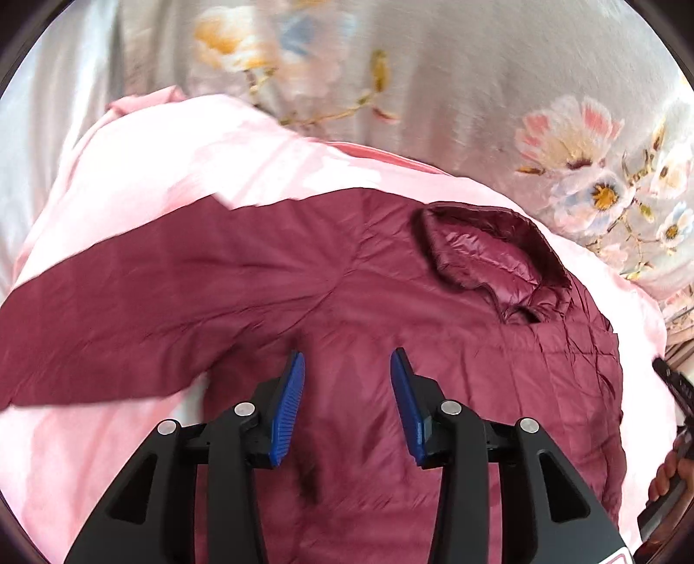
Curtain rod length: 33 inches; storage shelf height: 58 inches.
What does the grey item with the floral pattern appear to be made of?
It appears to be made of fabric.

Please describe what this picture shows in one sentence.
A maroon jacket lies spread out on pink fabric beside a grey floral cloth, with black gripper fingers with blue tips in the foreground.

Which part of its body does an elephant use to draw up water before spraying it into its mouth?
An elephant uses its trunk to draw up water.

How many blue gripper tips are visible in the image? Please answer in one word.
Two

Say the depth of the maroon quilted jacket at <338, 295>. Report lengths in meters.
About 0.231 meters

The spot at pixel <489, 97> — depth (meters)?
About 0.265 meters

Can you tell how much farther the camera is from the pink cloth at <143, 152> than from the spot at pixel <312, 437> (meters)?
About 0.065 meters

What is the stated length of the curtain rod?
The stated length of the curtain rod is 33 inches.

